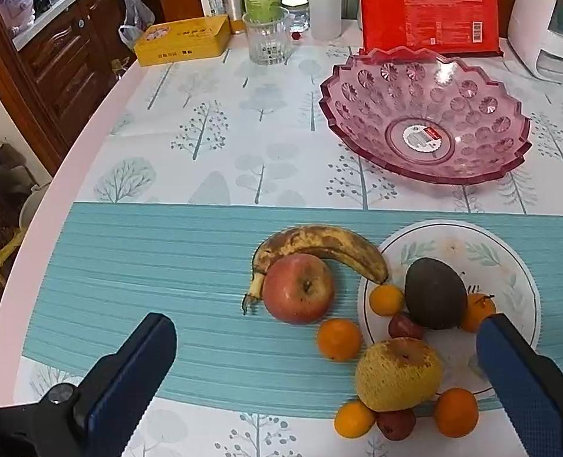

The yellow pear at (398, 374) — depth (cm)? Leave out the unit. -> 24.8
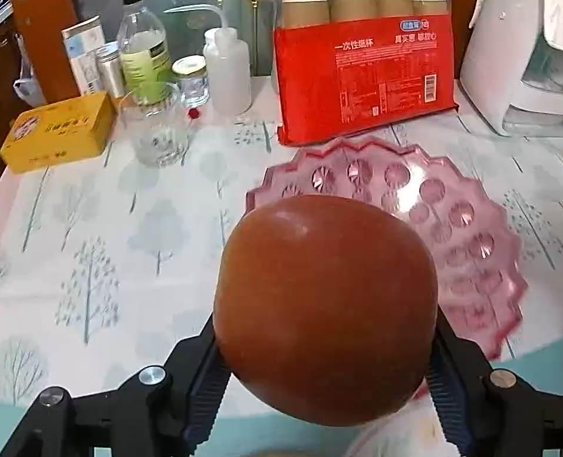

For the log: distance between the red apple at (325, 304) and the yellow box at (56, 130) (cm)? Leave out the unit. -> 53.6
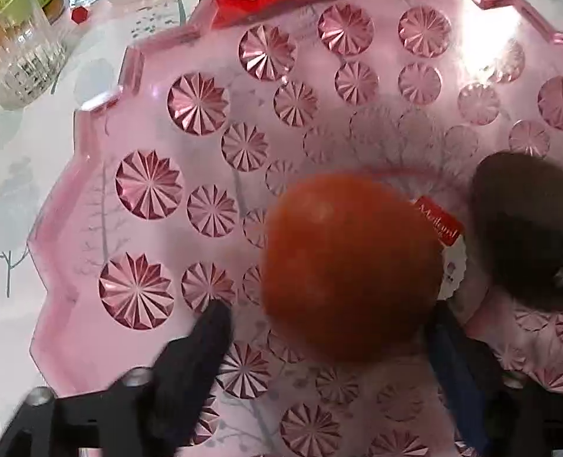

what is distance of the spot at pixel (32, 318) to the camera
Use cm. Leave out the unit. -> 16.9
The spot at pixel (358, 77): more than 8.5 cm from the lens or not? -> yes
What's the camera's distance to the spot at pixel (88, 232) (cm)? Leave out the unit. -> 11.6
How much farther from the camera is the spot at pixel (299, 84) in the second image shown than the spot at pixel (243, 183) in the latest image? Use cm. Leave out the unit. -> 24.7
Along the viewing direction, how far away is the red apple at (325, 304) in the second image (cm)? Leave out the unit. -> 7.6
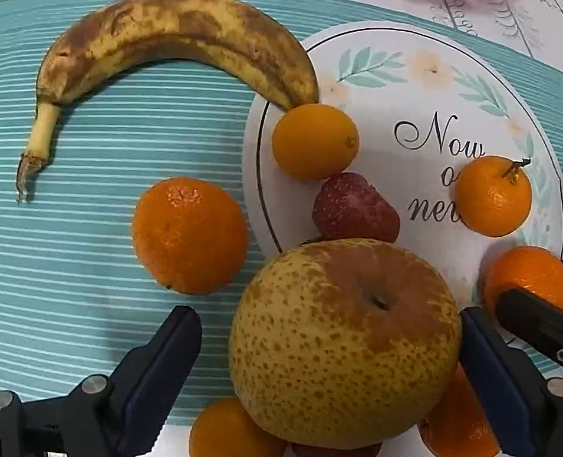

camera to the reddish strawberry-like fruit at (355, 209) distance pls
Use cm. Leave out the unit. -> 12.8
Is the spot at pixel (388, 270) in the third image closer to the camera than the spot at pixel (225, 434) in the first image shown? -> yes
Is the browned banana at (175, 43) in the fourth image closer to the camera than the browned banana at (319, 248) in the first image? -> yes
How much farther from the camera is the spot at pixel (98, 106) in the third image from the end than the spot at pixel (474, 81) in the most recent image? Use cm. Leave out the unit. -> 28.2
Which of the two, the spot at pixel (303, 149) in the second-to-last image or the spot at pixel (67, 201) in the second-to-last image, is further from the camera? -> spot at pixel (303, 149) in the second-to-last image
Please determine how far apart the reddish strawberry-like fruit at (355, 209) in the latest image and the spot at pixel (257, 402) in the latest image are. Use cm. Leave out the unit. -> 7.4
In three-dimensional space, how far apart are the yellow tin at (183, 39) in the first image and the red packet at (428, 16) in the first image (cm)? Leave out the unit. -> 45.6
